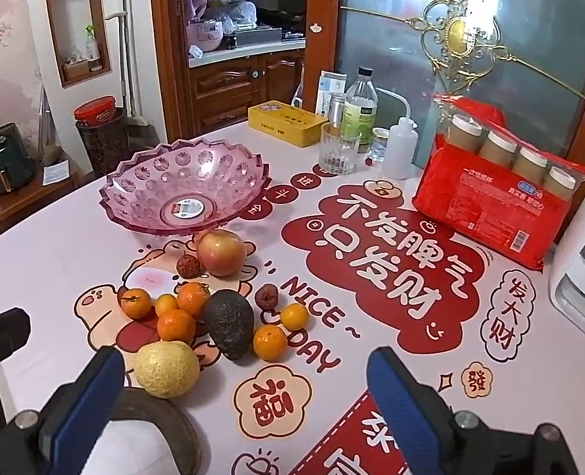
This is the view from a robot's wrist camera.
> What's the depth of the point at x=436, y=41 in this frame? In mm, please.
Roughly 592 millimetres.
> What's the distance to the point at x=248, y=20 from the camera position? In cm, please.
Roughly 157.1 centimetres.
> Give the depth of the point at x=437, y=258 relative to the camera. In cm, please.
Roughly 52.1 centimetres.
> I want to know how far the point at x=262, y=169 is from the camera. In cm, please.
Roughly 54.8 centimetres.
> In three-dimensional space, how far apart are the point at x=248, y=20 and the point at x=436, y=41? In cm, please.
Roughly 136.1 centimetres.
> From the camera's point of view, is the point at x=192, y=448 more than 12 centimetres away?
Yes.
